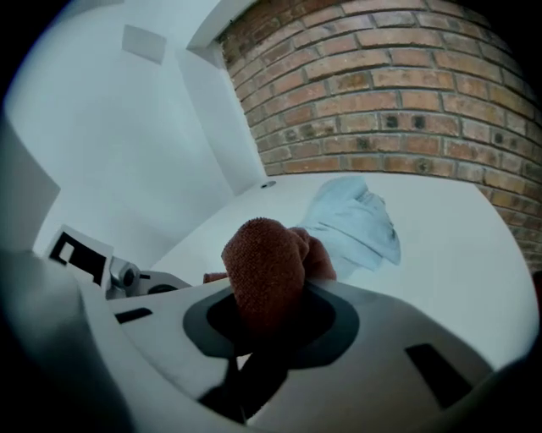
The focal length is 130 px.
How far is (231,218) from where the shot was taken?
1.277 ft

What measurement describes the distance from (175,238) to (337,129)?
65.1 centimetres

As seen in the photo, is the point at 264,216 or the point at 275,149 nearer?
the point at 264,216

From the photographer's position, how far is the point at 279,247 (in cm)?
6.8

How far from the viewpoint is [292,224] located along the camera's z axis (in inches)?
10.73

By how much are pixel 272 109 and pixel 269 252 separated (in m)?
0.53

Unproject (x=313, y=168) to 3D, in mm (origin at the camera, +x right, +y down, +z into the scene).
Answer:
(163, -172, 460)

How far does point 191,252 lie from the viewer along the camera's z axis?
0.31 metres

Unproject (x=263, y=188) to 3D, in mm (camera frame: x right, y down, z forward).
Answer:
(-29, -102, 507)

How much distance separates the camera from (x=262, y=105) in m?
0.41

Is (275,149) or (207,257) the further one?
(275,149)

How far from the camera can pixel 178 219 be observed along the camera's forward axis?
39.5 centimetres

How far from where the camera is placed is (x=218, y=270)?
232 millimetres

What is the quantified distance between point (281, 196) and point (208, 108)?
0.45 metres

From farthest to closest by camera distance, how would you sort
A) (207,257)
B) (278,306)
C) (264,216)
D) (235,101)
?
(235,101) → (264,216) → (207,257) → (278,306)

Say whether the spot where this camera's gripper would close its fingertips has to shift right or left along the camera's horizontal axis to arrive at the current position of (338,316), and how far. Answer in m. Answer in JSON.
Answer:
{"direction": "right", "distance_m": 0.038}

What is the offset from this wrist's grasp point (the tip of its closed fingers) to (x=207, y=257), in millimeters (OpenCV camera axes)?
(-141, 50, 166)

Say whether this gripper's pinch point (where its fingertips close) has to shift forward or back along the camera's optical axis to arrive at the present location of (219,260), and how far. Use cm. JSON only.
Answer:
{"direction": "forward", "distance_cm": 14.8}

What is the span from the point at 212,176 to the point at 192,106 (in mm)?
287

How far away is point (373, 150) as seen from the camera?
300 mm

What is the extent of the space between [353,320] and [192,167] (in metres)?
0.52

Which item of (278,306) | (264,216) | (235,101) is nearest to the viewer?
(278,306)

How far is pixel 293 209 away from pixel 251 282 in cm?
26.9

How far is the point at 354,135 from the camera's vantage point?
30.8 cm

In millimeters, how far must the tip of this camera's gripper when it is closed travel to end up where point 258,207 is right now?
289

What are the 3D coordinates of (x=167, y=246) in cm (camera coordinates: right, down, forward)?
(-36.8, 11.7, 37.3)

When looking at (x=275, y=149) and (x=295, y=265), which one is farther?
(x=275, y=149)
